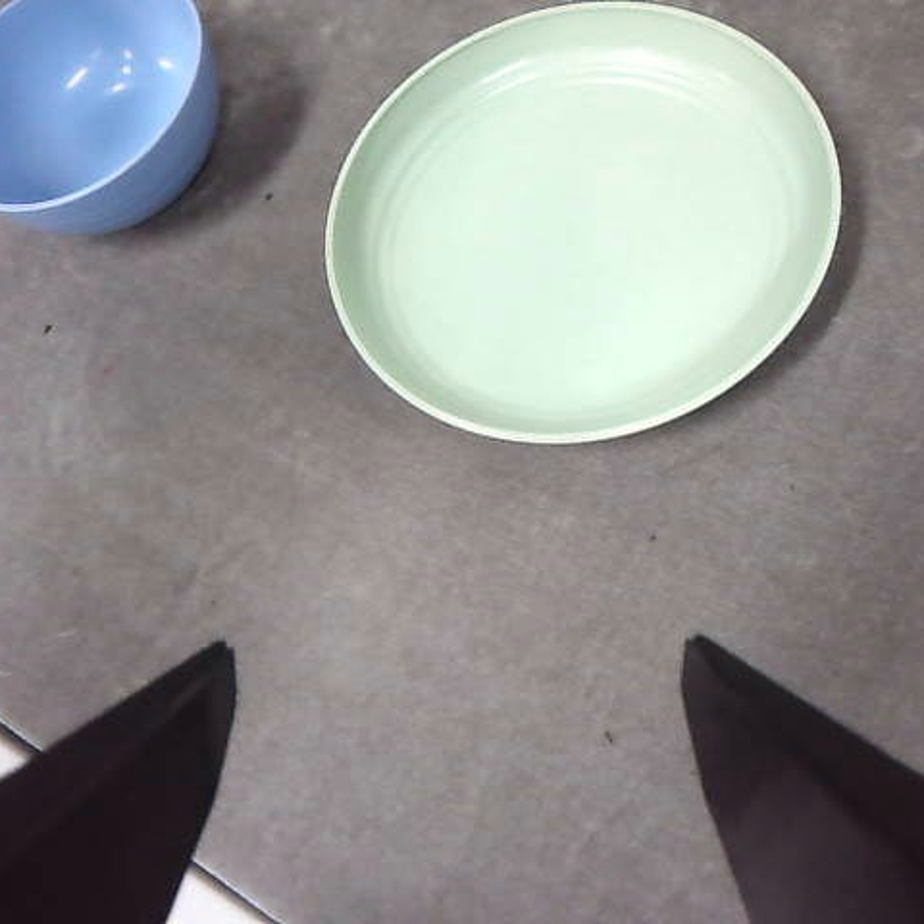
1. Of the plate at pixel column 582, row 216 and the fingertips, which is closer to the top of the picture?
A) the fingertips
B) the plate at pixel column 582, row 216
B)
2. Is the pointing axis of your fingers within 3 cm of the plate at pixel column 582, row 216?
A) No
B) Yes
A)
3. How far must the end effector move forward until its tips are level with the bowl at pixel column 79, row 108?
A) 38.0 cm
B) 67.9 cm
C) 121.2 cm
A)
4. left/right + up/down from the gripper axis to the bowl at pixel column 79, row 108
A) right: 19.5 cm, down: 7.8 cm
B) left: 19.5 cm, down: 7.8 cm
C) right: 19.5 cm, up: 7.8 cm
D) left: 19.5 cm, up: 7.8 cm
D)
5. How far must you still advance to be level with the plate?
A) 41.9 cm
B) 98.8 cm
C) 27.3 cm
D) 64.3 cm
C)
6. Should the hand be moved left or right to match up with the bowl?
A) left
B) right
A)
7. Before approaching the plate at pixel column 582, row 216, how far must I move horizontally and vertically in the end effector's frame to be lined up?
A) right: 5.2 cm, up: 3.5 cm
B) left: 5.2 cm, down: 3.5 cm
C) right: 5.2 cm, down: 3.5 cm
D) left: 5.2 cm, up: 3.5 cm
A)
